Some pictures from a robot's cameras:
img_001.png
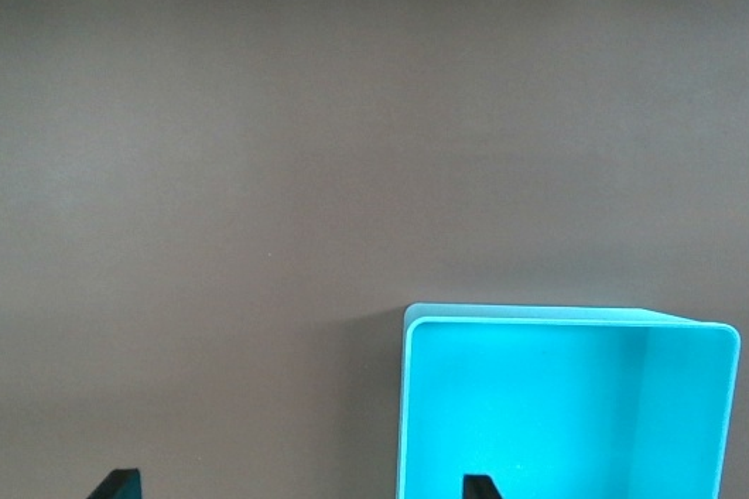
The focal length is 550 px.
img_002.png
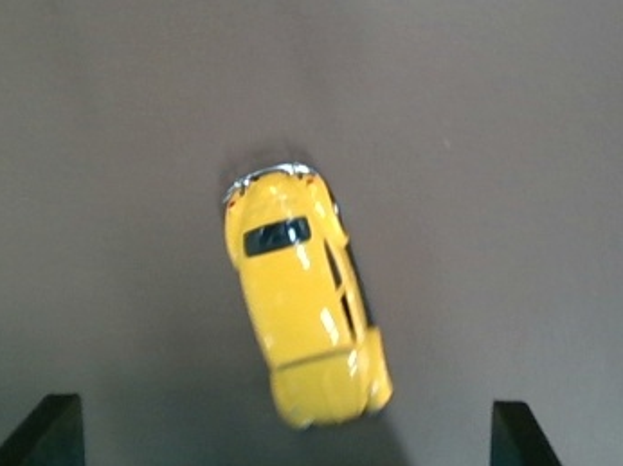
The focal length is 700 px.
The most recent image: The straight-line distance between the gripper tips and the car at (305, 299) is 98 mm.
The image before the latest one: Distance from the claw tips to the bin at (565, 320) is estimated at 291 mm.
